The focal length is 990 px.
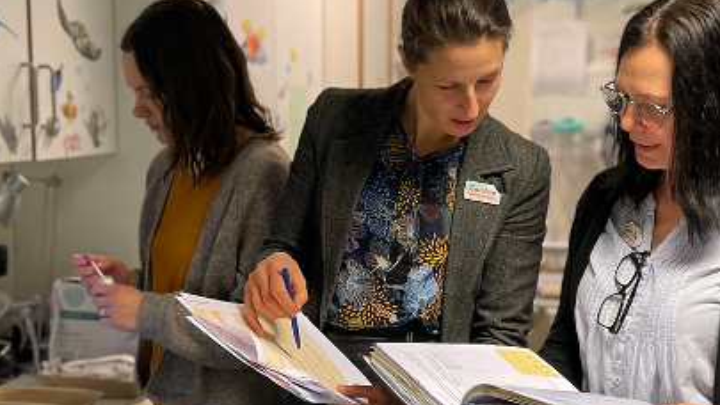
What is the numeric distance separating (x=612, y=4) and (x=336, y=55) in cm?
122

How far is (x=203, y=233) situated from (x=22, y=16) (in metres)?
0.70

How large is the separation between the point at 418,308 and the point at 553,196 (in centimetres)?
262

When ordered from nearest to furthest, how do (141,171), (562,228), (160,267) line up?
(160,267) → (141,171) → (562,228)

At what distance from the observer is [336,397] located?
52.1 inches

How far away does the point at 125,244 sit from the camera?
2556mm

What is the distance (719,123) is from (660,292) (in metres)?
0.24

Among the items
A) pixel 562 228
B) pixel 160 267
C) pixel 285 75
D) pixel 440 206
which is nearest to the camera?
pixel 440 206

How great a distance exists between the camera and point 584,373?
1.48 meters

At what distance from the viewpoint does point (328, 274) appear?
5.28ft

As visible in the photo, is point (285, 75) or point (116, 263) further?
point (285, 75)

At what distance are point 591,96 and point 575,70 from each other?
4.9 inches

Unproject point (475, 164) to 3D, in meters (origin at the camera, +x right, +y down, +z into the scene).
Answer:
(0.19, -0.06, 1.60)

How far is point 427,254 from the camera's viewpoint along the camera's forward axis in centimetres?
158

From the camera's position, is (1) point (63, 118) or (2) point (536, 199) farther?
(1) point (63, 118)

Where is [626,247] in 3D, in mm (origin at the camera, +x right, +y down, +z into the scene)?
(384, 65, 1428)

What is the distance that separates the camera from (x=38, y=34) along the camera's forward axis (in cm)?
222

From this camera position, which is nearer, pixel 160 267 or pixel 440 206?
pixel 440 206

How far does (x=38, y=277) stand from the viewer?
9.11 ft

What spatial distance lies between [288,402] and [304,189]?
37cm

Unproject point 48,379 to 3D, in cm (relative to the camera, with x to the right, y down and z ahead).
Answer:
(-76, 44, 243)

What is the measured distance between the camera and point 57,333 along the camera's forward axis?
254cm

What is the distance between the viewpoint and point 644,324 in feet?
4.42
